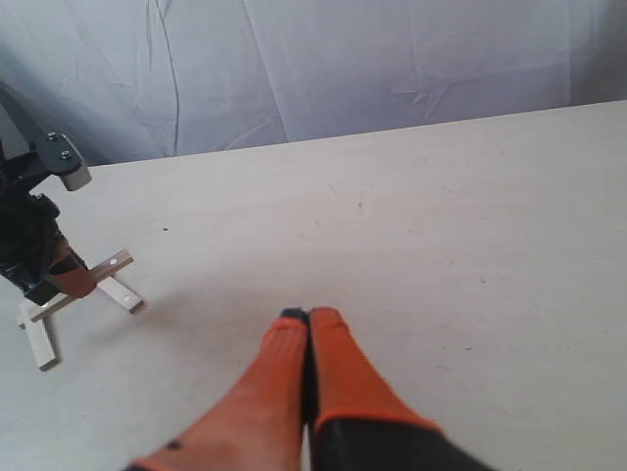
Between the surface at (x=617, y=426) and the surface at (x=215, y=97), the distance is 73 cm.
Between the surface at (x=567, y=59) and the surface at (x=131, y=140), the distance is 77 cm.
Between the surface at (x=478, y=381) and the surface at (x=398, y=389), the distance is 6 cm.
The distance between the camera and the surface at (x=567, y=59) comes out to 72 cm.
